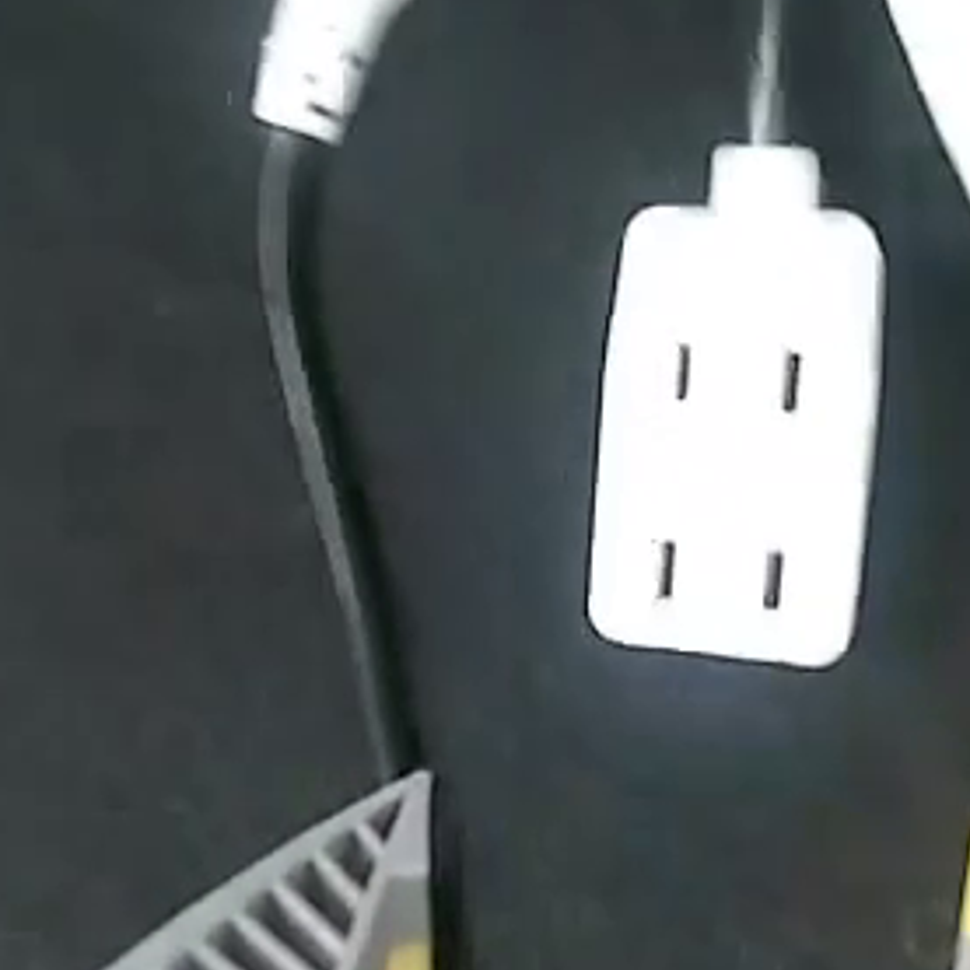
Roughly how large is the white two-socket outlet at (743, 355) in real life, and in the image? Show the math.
Physical size ~ 5.6 cm
Edges: (716, 651), (763, 149)
Apparent size = sqrt((763 - 716)**2 + (651 - 149)**2) = 504 px
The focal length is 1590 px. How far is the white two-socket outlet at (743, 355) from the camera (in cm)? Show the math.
Distance = focal length * physical size / apparent size = 1590 * 5.6 / 504 = 17.7 cm
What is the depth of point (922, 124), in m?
0.187
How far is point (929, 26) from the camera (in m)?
0.168
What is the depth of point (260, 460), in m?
0.209
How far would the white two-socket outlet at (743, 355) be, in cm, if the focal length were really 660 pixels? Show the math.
Distance = focal length * physical size / apparent size = 660 * 5.6 / 504 = 7.3 cm
